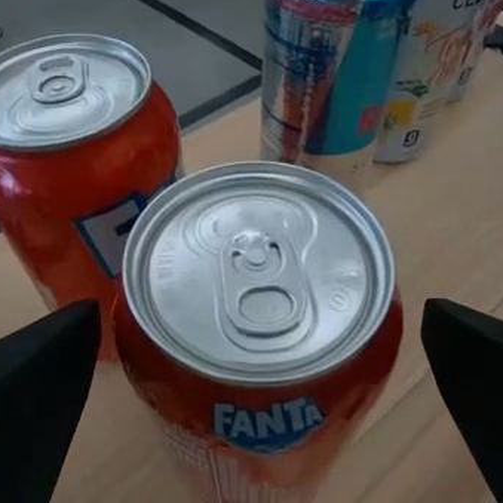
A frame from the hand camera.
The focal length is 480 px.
Prompt: In a horizontally flipped print of this photo, which half, right or left, should you tell a friend to check for the blue can at (343, 58)?
Response: Left.

Prompt: Would panning the wrist camera slightly right bring the blue can at (343, 58) nearer the image centre?
Response: Yes.

Prompt: A helper must lay a rope straight from the camera to one object. Which requires the shortest rope, the Fanta can at (257, 310) or the blue can at (343, 58)?
Response: The Fanta can.

